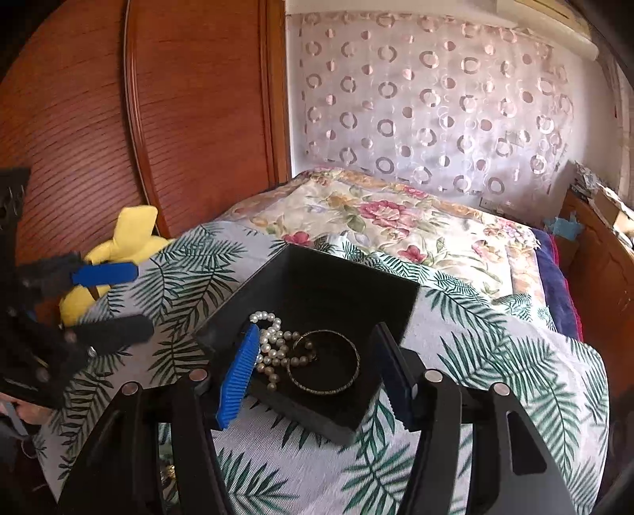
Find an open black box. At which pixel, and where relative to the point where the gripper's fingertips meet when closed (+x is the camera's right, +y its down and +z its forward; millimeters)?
(337,289), offset (18, -16, 92)

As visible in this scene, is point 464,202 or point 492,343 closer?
point 492,343

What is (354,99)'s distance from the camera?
1.609m

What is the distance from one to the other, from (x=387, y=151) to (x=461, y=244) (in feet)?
4.117

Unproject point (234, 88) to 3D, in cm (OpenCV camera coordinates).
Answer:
(-36.2, -79.4, 82.8)

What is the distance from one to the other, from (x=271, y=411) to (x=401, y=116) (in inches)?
78.13

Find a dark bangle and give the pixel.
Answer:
(323, 363)

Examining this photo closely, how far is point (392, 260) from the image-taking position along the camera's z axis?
66.2 cm

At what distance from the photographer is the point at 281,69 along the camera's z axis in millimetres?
1561

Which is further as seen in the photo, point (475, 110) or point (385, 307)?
point (475, 110)

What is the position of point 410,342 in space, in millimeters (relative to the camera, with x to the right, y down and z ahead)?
(87, 69, 206)

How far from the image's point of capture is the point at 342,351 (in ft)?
0.633

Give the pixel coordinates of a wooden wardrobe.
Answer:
[99,119]

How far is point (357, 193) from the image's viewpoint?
1172 mm

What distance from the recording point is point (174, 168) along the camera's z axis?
754 mm

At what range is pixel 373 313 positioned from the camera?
0.684 ft

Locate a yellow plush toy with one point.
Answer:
(119, 242)

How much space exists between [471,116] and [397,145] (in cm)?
66.1

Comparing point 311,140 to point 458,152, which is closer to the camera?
point 458,152

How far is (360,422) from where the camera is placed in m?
0.106

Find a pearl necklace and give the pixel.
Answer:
(274,345)

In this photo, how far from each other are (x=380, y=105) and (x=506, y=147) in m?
1.025
